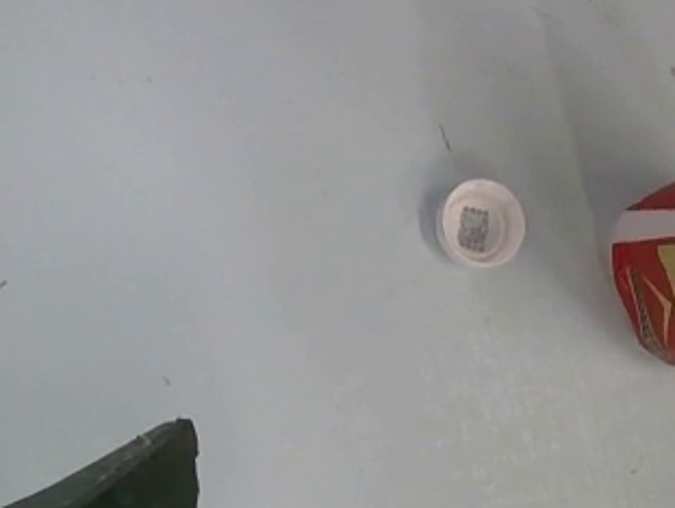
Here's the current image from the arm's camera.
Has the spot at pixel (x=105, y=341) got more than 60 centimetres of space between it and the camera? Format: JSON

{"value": false}

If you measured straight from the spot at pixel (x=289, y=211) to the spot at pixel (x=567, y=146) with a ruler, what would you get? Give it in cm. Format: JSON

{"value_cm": 11.0}

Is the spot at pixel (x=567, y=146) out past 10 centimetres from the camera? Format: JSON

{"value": true}

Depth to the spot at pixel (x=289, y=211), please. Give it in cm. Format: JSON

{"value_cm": 29.5}

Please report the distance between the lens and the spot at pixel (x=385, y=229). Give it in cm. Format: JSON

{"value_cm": 30.0}

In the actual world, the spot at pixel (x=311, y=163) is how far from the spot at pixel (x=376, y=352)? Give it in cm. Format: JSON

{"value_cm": 6.8}

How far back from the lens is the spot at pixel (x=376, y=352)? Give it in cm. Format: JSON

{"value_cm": 29.1}

